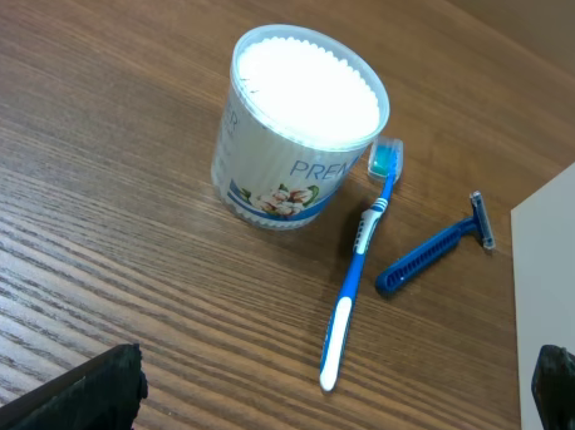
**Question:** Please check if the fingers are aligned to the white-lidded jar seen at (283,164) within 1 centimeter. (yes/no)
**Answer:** No.

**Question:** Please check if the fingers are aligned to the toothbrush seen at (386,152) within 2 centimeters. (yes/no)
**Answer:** No.

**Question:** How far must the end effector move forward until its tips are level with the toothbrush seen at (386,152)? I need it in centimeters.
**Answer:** 22.7 centimeters.

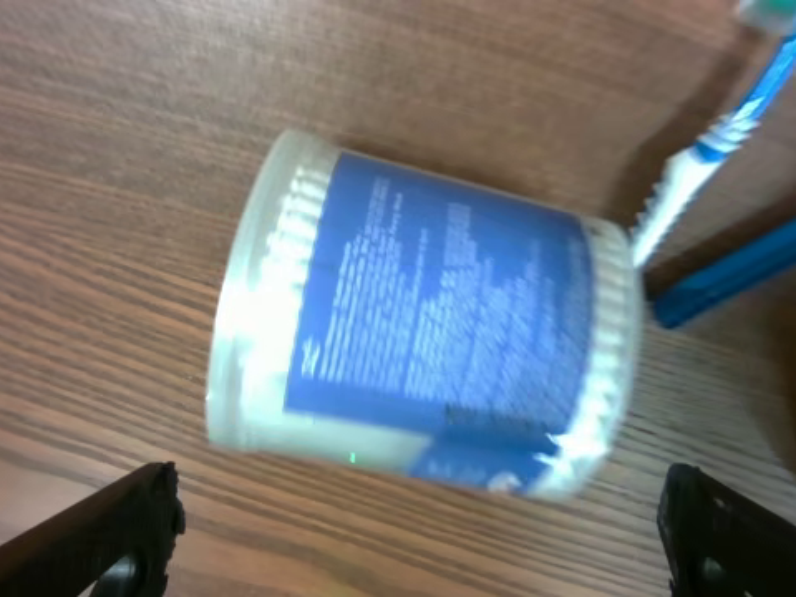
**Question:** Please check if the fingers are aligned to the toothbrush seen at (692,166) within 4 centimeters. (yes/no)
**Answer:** No.

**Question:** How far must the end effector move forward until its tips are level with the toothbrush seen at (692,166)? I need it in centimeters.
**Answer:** 8.1 centimeters.

